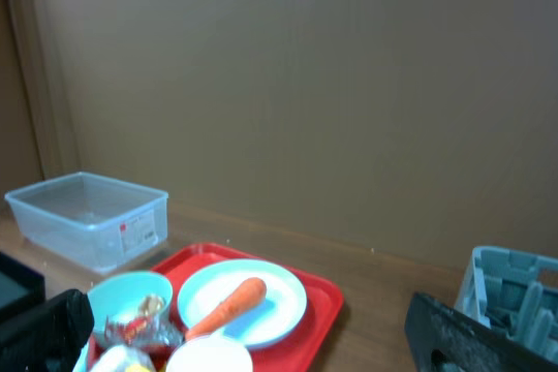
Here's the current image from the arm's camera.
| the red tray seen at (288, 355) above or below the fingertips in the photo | Below. |
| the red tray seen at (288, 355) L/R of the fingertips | Right. |
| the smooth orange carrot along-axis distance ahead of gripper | 28 centimetres. |
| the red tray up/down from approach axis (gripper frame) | Down by 29 centimetres. |
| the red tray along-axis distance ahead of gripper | 21 centimetres. |
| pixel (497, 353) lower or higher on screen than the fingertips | Lower. |
